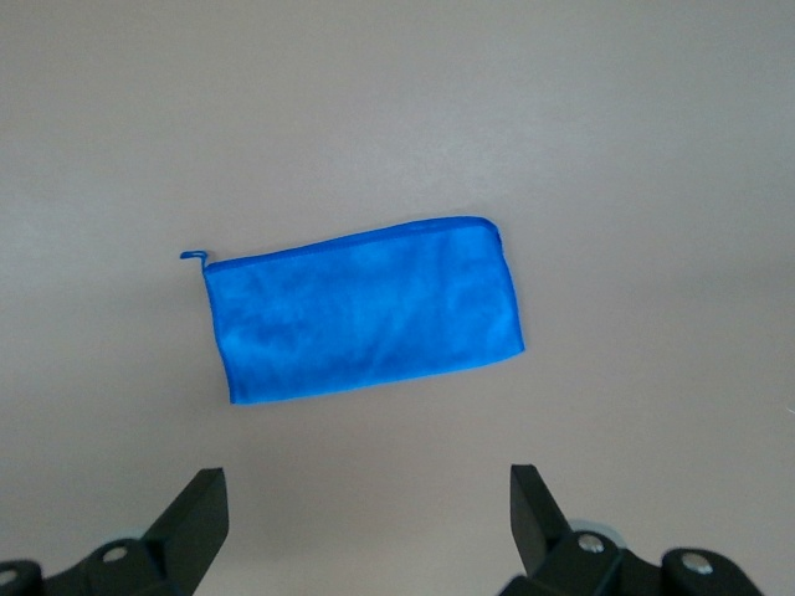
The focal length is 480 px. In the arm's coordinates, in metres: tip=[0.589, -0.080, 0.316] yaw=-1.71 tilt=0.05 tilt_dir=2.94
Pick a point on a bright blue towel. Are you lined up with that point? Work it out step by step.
Bright blue towel: pixel (406, 301)
Where the gripper would land: (387, 309)
Error right in the picture ≈ 0.019 m
Error up in the picture ≈ 0.008 m
Picture right, in the arm's axes = (cos(yaw), sin(yaw)) = (cos(-1.71), sin(-1.71)) = (-0.139, -0.990)
Picture up, in the arm's axes = (-sin(yaw), cos(yaw)) = (0.990, -0.139)
Move = error right × picture right + error up × picture up = 0.019 × (-0.139, -0.990) + 0.008 × (0.990, -0.139) = (0.005, -0.020) m
New position = tip + move = (0.589, -0.080) + (0.005, -0.020) = (0.594, -0.100) m
Length of the move = √(0.005² + (-0.020)²) = 0.021 m
Lined up (within 0.02 m)? 0.021 ≥ 0.02, so no
